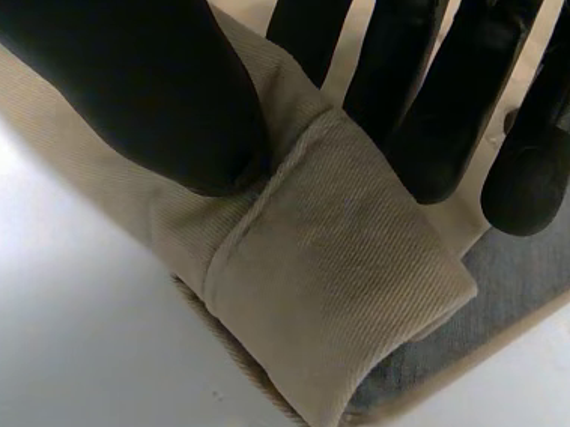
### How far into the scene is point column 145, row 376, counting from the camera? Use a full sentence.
The camera's distance to point column 145, row 376 comes out to 132 millimeters.

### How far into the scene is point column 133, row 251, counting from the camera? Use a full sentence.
The camera's distance to point column 133, row 251 comes out to 144 millimeters.

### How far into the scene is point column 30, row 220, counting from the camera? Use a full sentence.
The camera's distance to point column 30, row 220 comes out to 141 millimeters.

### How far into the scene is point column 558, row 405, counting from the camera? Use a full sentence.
The camera's distance to point column 558, row 405 comes out to 164 millimeters.

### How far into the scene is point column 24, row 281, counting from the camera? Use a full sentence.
The camera's distance to point column 24, row 281 comes out to 133 millimeters.

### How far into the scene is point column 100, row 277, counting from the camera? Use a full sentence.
The camera's distance to point column 100, row 277 comes out to 139 millimeters.

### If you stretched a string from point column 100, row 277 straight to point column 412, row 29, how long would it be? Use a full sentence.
distance from point column 100, row 277 to point column 412, row 29 is roughly 90 millimeters

